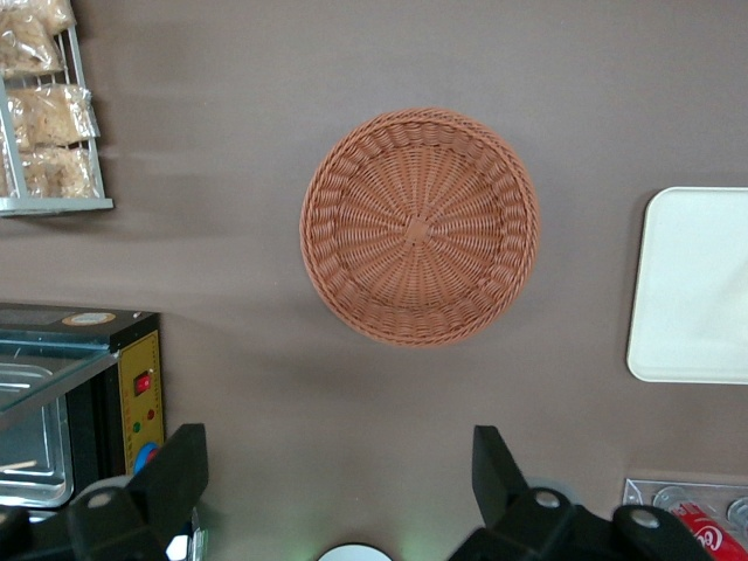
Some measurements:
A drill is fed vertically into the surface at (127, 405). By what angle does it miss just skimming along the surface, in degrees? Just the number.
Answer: 2
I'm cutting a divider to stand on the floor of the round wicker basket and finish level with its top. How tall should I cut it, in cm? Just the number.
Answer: 4.8
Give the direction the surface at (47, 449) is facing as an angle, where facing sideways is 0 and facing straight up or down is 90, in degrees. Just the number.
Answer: 83
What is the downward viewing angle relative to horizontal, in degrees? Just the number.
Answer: 79
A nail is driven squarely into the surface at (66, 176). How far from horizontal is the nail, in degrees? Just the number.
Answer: 83
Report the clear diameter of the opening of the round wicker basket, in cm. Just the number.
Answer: 27.4
